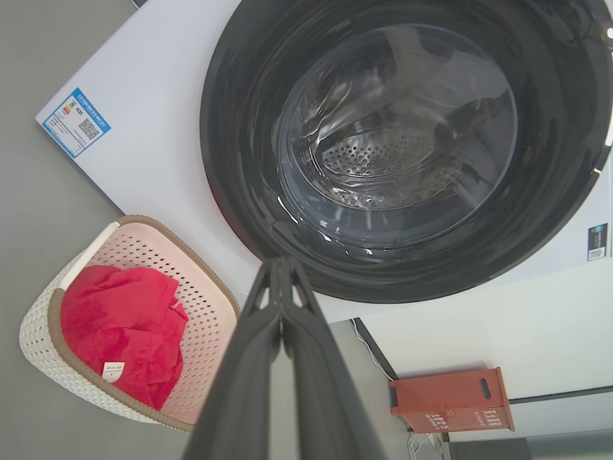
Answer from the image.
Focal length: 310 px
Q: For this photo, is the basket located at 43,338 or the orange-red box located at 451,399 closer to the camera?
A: basket
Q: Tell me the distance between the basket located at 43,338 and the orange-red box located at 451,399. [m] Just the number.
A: 1.51
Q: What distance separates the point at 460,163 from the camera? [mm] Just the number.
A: 444
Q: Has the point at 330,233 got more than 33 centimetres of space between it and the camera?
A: Yes.
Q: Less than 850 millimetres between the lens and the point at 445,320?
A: No.
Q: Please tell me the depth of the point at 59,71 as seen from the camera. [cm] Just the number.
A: 55
